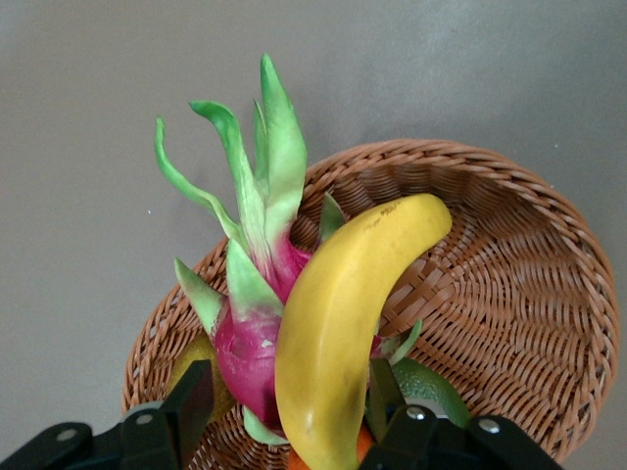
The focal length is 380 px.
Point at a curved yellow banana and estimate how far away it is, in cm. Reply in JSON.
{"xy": [343, 288], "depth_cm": 15.8}
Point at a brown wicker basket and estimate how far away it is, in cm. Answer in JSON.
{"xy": [512, 296], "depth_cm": 26.3}
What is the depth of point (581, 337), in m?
0.225
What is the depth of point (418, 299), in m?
0.277
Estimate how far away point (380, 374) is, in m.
0.140
